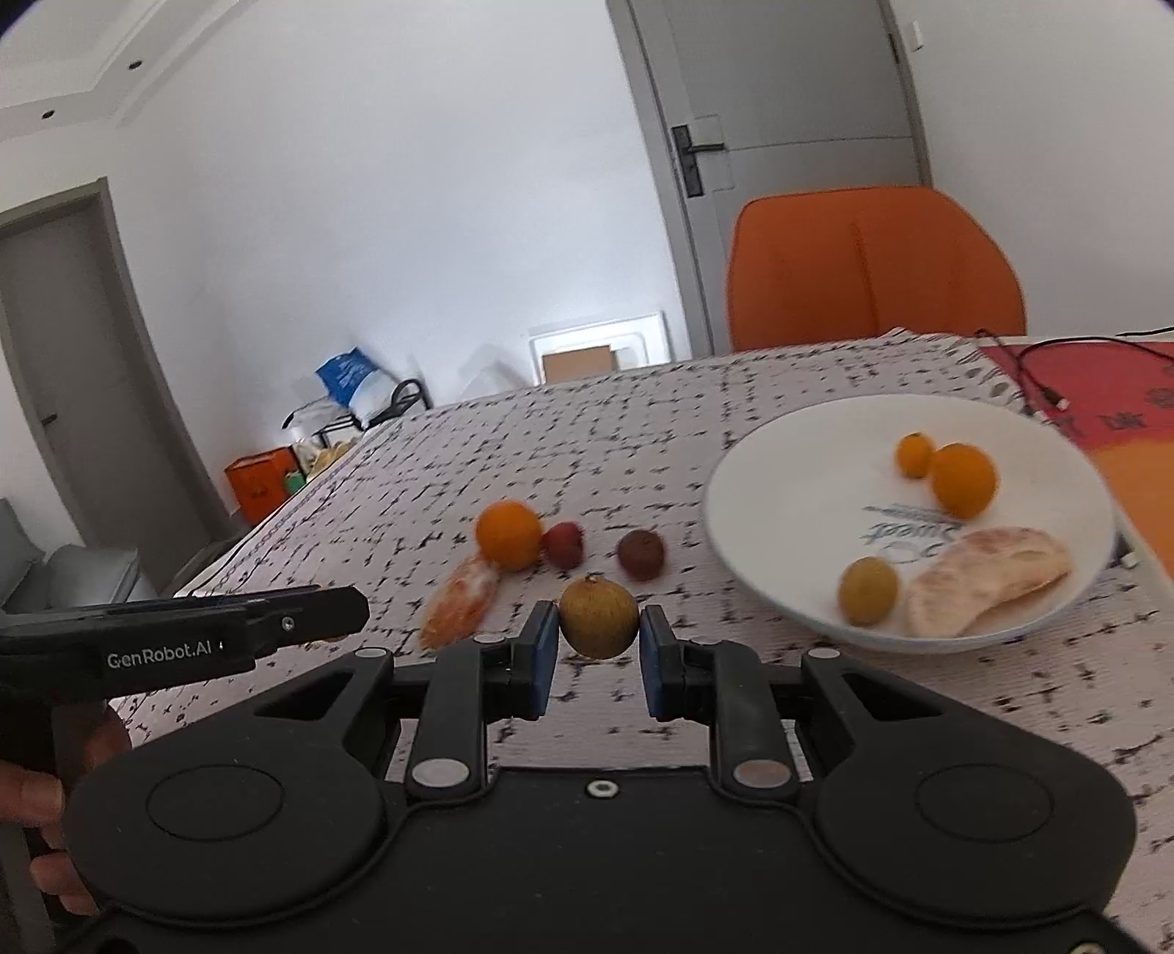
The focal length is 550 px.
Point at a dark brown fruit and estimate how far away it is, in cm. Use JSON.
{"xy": [642, 551], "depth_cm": 27.2}
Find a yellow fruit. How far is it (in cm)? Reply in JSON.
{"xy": [963, 478], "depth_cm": 23.0}
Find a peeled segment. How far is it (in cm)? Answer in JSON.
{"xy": [1000, 564], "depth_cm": 18.2}
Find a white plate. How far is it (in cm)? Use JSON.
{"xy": [813, 494], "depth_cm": 28.8}
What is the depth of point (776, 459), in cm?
29.6
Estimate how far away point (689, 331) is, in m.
1.74
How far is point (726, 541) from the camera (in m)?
0.23
